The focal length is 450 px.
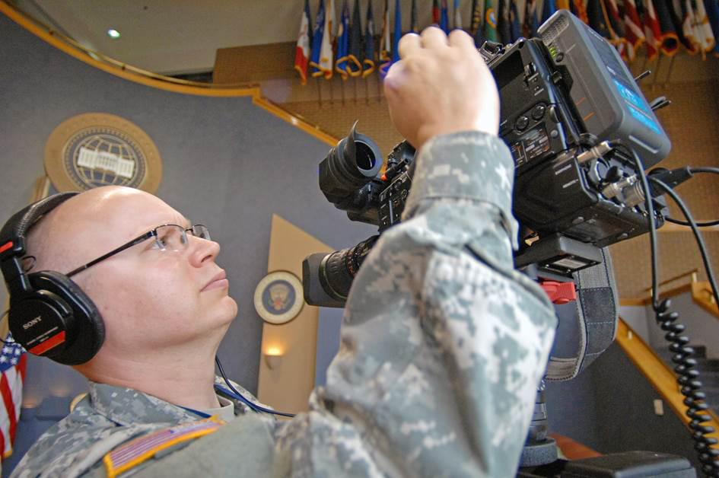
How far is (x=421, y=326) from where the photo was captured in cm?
42

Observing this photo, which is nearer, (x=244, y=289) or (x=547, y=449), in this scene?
(x=547, y=449)

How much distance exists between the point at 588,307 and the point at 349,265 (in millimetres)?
514

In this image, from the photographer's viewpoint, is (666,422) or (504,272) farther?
(666,422)

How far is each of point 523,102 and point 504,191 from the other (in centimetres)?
40

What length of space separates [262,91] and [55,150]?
330 cm

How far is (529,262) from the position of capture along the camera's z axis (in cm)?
78

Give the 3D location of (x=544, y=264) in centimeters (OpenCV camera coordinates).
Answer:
(32, 4, 80)

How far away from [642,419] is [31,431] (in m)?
4.30

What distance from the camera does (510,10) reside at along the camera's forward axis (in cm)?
539

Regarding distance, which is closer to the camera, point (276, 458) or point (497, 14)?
point (276, 458)

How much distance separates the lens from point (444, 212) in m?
0.42

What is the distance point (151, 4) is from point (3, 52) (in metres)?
2.76

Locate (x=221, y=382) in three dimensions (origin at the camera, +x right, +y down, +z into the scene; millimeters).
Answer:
(-336, 349, 1104)

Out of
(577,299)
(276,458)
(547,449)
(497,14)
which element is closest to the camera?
(276,458)

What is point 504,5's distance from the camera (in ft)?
17.3

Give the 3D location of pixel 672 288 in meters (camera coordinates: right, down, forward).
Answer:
(3.01, 0.48, 4.34)

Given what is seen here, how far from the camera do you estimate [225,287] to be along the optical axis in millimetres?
906

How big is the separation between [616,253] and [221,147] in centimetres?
447

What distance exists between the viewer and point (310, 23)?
5.57 metres

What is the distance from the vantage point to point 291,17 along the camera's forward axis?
6.01 metres

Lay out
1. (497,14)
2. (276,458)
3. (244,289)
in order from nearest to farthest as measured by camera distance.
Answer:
(276,458) < (244,289) < (497,14)

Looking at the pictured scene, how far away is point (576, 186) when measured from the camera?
68cm
